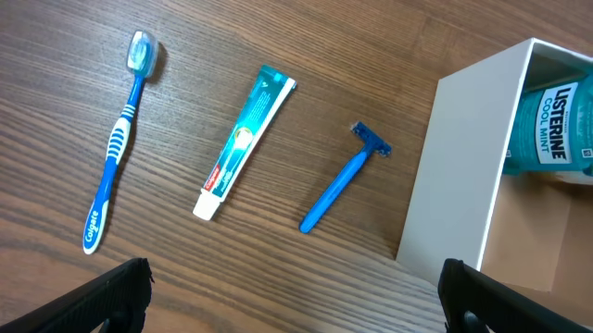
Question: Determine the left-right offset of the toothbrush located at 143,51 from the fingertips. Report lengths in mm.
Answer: The left/right gap between the gripper fingers and the toothbrush located at 143,51 measures 121 mm to the left.

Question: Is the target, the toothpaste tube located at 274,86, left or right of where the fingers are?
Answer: To reach the toothpaste tube located at 274,86, the hand has to go left.

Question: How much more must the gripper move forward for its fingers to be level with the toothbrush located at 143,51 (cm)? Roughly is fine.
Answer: Moving straight along its axis, the tool tip reaches the level of the toothbrush located at 143,51 after 18 cm.

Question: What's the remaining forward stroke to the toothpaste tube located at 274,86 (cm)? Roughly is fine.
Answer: Only counting the approach direction, the toothpaste tube located at 274,86 is forward of the fingertip plane by 20 cm.

